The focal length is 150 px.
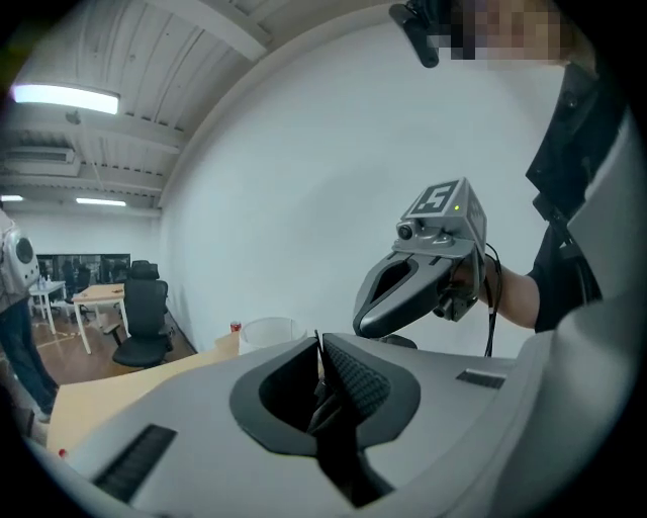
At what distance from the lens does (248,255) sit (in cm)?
75.2

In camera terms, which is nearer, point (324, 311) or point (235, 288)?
point (324, 311)

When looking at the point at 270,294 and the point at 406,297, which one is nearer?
the point at 406,297

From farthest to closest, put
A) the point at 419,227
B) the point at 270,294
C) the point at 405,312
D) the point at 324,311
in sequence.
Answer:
the point at 270,294 > the point at 324,311 > the point at 419,227 > the point at 405,312

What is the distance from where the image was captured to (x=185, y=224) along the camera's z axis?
1.438 metres

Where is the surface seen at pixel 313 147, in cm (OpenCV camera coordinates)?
(-3.1, -44.2, 54.2)

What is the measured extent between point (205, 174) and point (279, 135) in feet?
3.354

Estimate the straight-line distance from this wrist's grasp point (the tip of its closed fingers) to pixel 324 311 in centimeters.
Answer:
44.7

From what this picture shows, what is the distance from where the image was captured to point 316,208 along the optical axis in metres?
0.538

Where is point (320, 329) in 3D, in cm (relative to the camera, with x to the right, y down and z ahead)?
(-0.2, 27.3, 53.8)

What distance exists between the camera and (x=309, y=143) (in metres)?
0.551

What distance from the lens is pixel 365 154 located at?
0.443 metres

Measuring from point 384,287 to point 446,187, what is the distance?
0.467 feet

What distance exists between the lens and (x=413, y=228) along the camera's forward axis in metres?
0.163

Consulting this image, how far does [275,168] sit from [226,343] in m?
0.829

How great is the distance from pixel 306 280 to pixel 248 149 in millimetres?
879

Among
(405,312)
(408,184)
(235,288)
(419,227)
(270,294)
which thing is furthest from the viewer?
(235,288)

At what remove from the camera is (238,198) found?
2.657ft

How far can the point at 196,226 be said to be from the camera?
1.206 metres

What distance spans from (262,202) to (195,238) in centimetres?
106.2

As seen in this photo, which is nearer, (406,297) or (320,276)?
(406,297)

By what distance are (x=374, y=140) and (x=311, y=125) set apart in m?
0.309

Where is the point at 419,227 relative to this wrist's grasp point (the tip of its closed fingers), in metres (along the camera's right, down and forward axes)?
(0.107, -0.088, 0.051)

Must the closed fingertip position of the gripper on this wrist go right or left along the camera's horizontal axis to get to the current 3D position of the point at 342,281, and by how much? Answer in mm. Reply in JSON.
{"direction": "right", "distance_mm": 60}

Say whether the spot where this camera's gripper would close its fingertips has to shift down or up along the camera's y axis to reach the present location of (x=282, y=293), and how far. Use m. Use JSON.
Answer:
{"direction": "down", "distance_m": 0.107}

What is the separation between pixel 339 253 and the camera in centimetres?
49.7

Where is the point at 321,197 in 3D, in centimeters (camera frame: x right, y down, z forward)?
(0.2, -20.9, 52.7)
